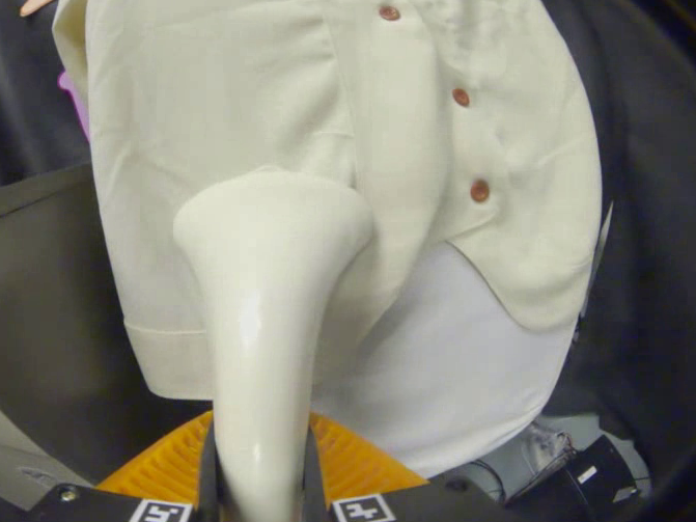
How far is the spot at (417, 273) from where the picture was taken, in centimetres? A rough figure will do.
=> Close to 21 centimetres.
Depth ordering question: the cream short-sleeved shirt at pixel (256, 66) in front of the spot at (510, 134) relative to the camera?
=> Yes
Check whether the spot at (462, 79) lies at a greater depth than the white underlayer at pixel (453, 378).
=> No
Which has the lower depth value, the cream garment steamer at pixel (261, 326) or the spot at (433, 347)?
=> It's the cream garment steamer at pixel (261, 326).
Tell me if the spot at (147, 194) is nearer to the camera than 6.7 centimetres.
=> No
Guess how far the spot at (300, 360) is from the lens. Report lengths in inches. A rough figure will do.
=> It's about 4 inches away.
